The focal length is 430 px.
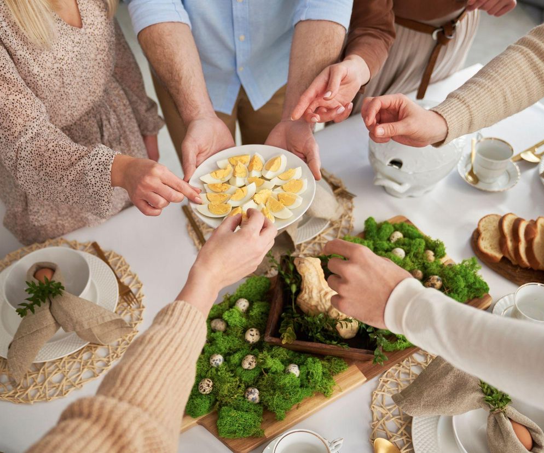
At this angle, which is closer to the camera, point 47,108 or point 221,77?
point 47,108

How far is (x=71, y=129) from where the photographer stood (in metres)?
1.41

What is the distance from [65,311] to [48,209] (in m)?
0.52

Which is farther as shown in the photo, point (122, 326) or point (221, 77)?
point (221, 77)

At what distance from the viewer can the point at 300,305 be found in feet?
3.52

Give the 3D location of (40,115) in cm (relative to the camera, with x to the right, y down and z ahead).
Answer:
(-59, -29, 111)

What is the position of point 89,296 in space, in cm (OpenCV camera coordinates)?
(-48, 18, 114)

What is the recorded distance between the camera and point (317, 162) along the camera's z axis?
121 cm

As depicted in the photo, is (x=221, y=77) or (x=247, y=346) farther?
(x=221, y=77)

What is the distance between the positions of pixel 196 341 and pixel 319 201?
64 centimetres

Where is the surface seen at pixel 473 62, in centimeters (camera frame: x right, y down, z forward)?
(163, -133, 351)

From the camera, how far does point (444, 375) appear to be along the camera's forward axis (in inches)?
35.7

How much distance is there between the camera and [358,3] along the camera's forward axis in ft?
4.91

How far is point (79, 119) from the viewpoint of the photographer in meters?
1.41

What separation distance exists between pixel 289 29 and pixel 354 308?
1125 mm

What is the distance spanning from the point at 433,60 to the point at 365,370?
1241 millimetres

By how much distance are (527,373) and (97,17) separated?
138cm

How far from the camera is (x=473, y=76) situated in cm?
127

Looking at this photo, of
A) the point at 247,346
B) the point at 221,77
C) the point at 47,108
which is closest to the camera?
the point at 247,346

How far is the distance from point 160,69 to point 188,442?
3.58 ft

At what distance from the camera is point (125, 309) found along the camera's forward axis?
119 cm

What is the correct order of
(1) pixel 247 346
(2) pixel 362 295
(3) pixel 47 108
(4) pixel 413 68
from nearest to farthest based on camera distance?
(2) pixel 362 295 < (1) pixel 247 346 < (3) pixel 47 108 < (4) pixel 413 68

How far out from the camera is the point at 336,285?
0.88 metres
